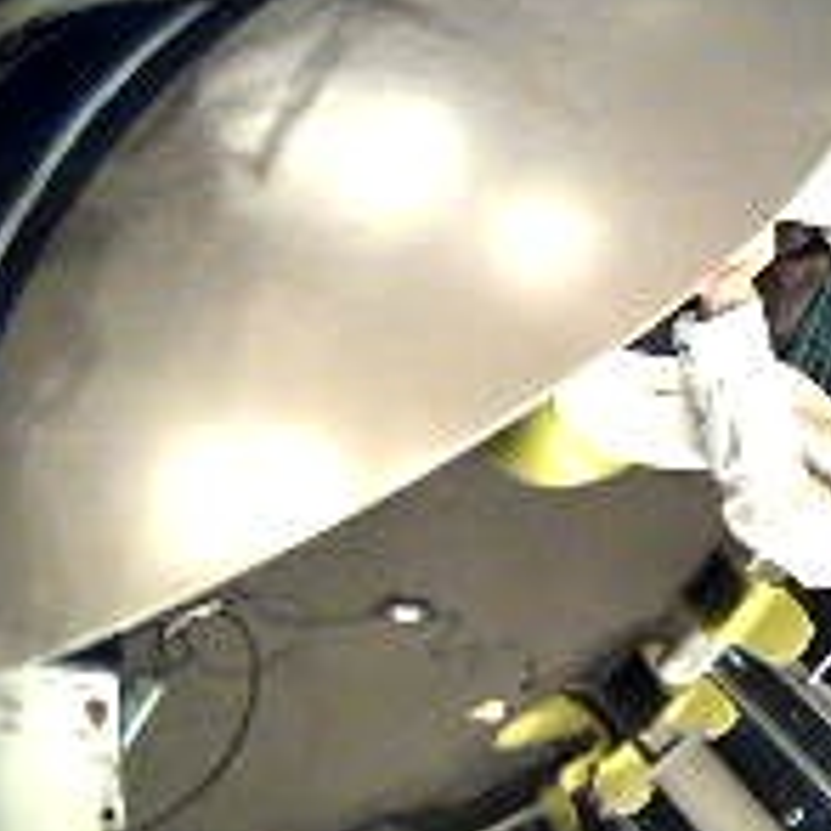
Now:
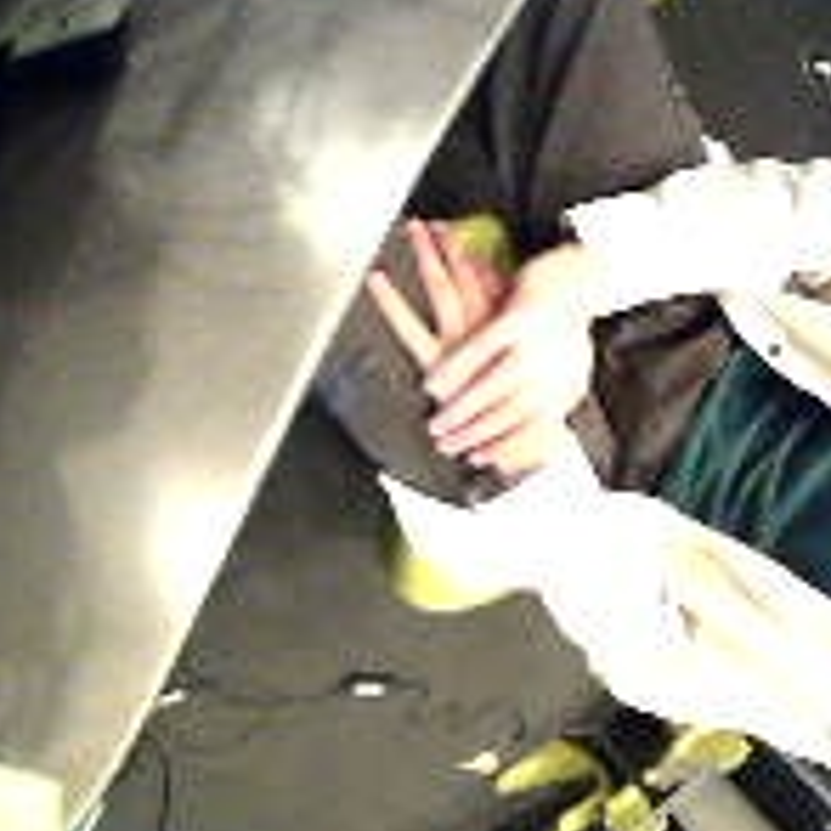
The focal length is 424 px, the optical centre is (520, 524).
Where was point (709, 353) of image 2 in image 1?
[818, 270]
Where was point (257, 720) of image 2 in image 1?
[290, 643]
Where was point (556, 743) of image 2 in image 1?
[559, 697]
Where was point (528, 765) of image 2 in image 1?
[530, 720]
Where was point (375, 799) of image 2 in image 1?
[387, 743]
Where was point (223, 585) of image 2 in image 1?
hidden
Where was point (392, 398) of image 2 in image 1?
hidden
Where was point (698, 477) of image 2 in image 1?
[809, 358]
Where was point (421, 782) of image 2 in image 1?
[432, 727]
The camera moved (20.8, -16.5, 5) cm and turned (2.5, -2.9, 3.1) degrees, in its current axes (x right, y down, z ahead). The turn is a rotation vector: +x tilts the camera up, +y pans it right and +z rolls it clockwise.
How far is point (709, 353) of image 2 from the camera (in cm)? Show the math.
Match in image 1: (818, 270)
Lens distortion: too large to triangulate
Depth by eye ~ 35.7 cm
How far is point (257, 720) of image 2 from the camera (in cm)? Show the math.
Match in image 1: (290, 643)
Lens distortion: too large to triangulate
Depth by eye ~ 108.9 cm
